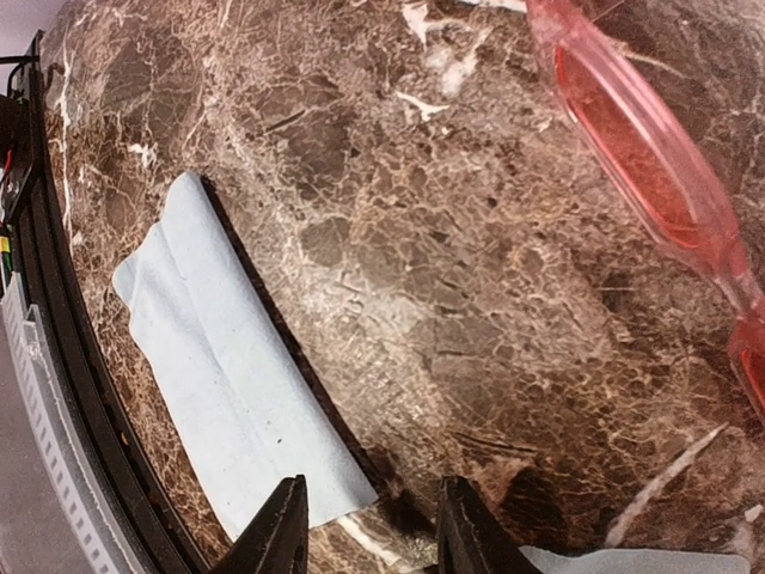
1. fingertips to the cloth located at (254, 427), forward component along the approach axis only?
Approximately 3.3 centimeters.
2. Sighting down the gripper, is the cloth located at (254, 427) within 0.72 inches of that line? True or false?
false
